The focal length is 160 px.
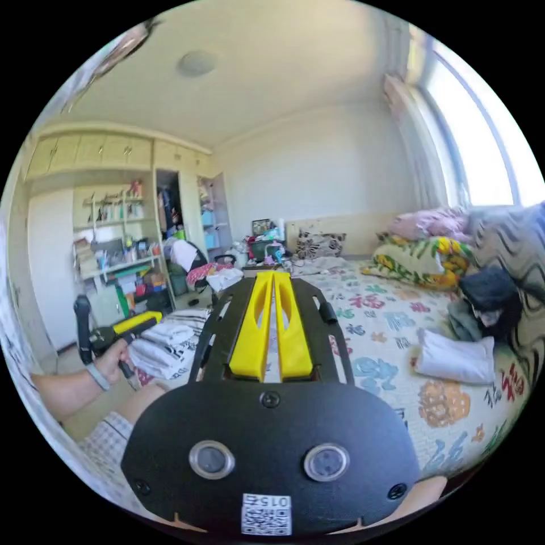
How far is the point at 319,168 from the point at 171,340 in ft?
8.771

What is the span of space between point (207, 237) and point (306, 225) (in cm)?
188.0

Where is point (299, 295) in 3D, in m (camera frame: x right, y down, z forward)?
(0.015, 0.010, 0.096)

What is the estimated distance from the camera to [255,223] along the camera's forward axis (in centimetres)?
269.8

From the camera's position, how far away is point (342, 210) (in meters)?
2.097

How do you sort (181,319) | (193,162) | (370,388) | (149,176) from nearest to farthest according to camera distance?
(370,388) → (181,319) → (149,176) → (193,162)

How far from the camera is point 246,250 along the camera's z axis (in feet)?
7.996

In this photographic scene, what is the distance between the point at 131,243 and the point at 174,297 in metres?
1.094

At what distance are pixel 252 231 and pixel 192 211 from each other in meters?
1.130

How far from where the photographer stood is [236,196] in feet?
8.961

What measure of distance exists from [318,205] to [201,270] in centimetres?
186.6

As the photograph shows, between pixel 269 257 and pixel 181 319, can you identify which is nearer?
pixel 181 319

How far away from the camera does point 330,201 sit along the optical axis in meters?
2.135

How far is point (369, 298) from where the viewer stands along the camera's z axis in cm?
88.8

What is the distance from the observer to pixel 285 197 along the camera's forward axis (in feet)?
7.901

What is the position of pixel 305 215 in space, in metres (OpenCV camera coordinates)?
(0.470, -0.966, 2.349)

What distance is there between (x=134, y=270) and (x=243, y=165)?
2521 millimetres

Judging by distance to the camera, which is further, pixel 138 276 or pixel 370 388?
pixel 138 276

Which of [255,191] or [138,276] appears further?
[255,191]

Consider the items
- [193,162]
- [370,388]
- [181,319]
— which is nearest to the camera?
[370,388]

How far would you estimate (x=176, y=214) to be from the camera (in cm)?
234.1

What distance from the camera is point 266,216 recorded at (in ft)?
8.581

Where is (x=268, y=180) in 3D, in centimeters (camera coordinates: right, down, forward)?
(-10.7, -163.4, 242.8)
